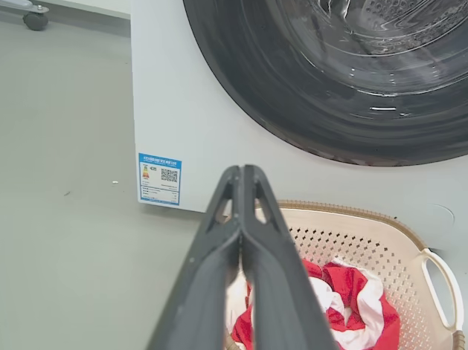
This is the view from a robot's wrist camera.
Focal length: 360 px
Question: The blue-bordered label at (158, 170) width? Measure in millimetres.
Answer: 73 mm

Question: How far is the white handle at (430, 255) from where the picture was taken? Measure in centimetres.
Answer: 49.2 cm

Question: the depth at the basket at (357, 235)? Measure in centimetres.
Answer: 55.7 cm

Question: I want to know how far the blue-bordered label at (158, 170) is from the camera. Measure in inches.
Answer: 24.1 in

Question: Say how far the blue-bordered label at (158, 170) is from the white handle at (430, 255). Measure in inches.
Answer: 16.9 in

